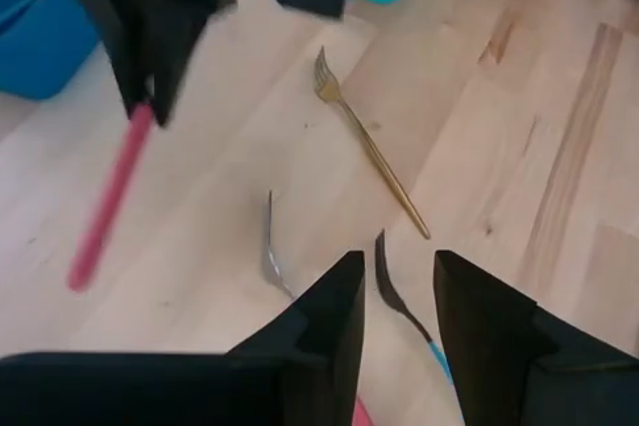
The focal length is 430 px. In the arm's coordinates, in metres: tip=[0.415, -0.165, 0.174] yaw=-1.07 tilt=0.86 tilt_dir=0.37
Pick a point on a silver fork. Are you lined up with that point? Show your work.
Silver fork: at (273, 248)
Spot straight below the gripper: (333, 362)
Error right in the picture ≈ -0.043 m
Error up in the picture ≈ 0.073 m
Picture right, in the arm's axes = (cos(yaw), sin(yaw)) = (cos(-1.07), sin(-1.07)) = (0.480, -0.877)
Picture up, in the arm's axes = (-sin(yaw), cos(yaw)) = (0.877, 0.480)
Move = error right * picture right + error up * picture up = -0.043 * (0.480, -0.877) + 0.073 * (0.877, 0.480) = (0.043, 0.073) m
Goal = tip + move = (0.415, -0.165) + (0.043, 0.073) = (0.458, -0.092) m
Distance to move = sqrt(0.043^2 + 0.073^2) = 0.085 m
Lined up (within 0.02 m)? 0.085 >= 0.02, so no
